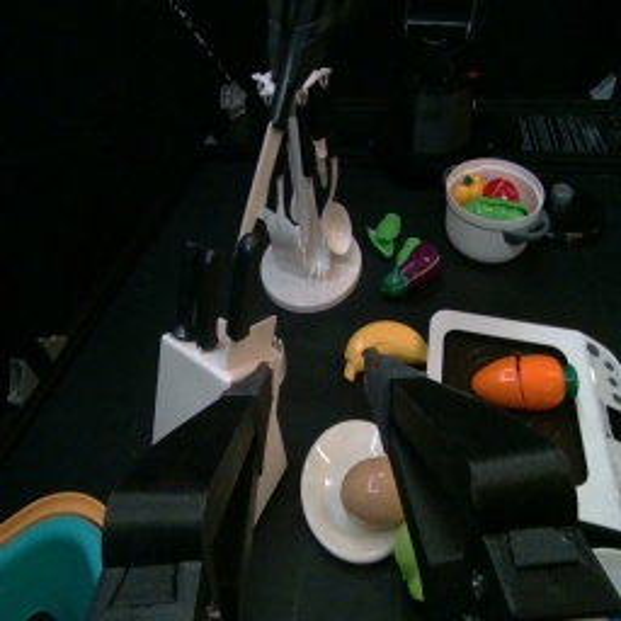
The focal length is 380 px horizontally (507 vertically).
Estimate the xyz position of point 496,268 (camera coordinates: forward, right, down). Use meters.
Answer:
(0.449, 0.218, -0.040)

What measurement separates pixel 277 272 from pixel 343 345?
0.12 m

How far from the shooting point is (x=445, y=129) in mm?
537

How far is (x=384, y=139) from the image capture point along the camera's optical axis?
23.41 inches

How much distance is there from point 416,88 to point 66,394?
533mm

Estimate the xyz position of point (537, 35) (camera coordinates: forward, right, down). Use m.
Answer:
(0.589, 0.353, -0.327)

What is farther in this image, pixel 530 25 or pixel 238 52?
pixel 238 52

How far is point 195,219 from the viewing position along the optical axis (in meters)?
0.58

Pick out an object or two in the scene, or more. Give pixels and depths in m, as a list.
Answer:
- block [207, 377]: 0.252 m

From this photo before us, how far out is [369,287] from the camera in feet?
1.50

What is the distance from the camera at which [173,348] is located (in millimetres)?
265

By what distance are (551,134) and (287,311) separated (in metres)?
0.47

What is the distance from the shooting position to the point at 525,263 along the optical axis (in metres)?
0.45

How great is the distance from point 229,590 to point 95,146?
0.51m

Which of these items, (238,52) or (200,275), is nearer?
(200,275)

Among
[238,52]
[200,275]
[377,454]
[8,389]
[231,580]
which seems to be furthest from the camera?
[238,52]

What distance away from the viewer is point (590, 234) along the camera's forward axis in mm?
445

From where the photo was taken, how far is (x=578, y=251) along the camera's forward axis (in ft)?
1.47
